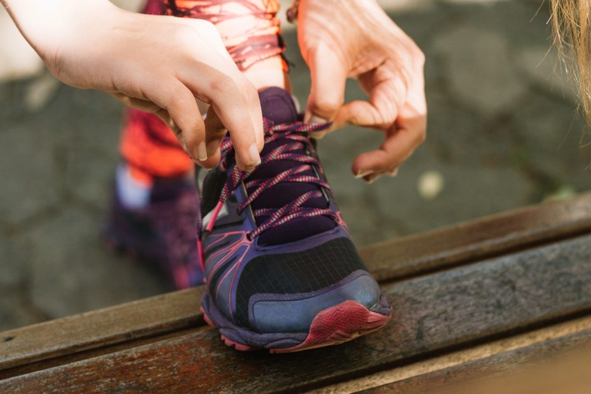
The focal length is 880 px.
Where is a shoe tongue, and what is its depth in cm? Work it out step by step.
Location: (286, 191)
Opposite edges: (272, 87), (295, 239)
Apparent size = sqrt((295 - 272)^2 + (239 - 87)^2) = 154 px
Real size: about 9.5 cm
Distance from the camera = focal length * real size / apparent size = 880 * 9.5 / 154 = 54.3 cm
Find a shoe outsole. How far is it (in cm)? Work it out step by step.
Location: (328, 327)
Opposite edges: (227, 344), (391, 316)
Apparent size = sqrt((391 - 227)^2 + (344 - 316)^2) = 166 px
Real size: about 9.1 cm
Distance from the camera = focal length * real size / apparent size = 880 * 9.1 / 166 = 48.2 cm
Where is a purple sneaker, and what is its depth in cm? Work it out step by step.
Location: (281, 246)
Opposite edges: (260, 91), (304, 349)
Apparent size = sqrt((304 - 260)^2 + (349 - 91)^2) = 262 px
Real size: about 15.6 cm
Distance from the camera = focal length * real size / apparent size = 880 * 15.6 / 262 = 52.4 cm
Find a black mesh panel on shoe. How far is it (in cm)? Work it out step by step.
Location: (297, 272)
Opposite edges: (237, 292), (356, 252)
Apparent size = sqrt((356 - 237)^2 + (292 - 252)^2) = 126 px
Real size: about 7.3 cm
Distance from the camera = focal length * real size / apparent size = 880 * 7.3 / 126 = 51.0 cm
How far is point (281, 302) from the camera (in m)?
0.49
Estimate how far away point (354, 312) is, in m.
0.48
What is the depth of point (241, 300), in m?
0.51
